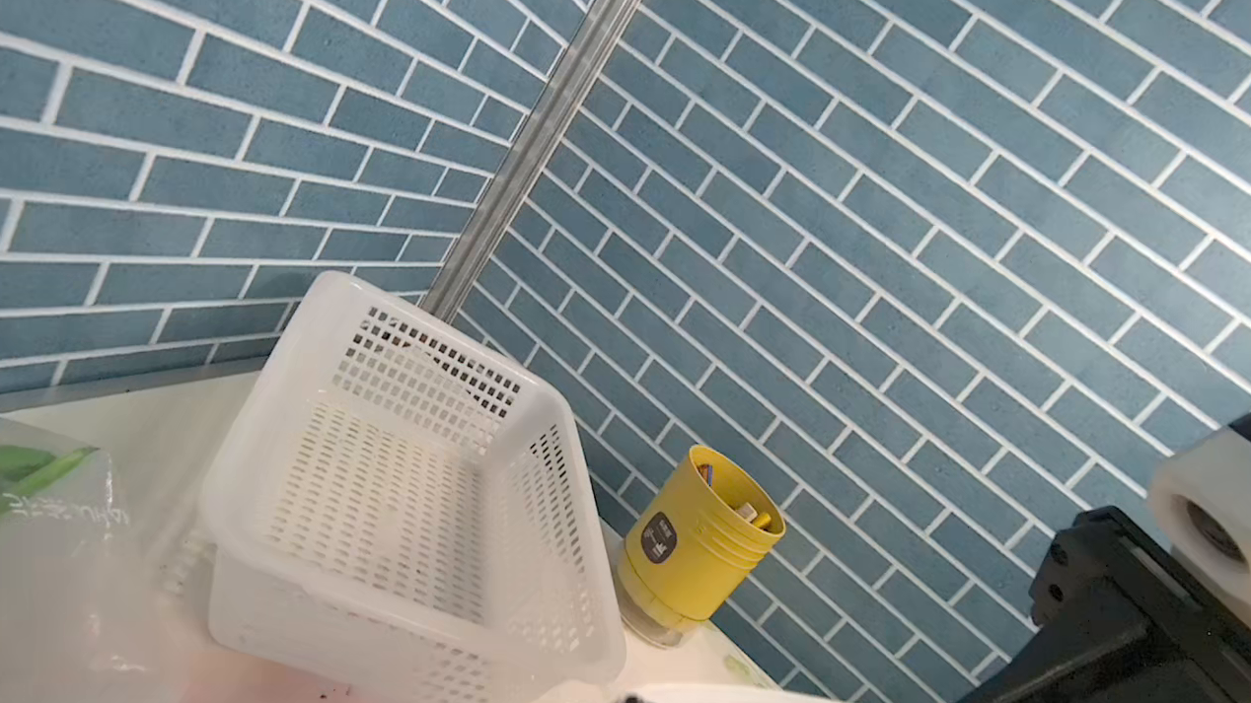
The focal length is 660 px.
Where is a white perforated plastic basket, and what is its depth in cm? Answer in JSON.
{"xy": [393, 496], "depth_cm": 56.3}
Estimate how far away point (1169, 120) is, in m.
0.592
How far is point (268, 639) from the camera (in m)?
0.375
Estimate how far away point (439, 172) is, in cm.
70.8
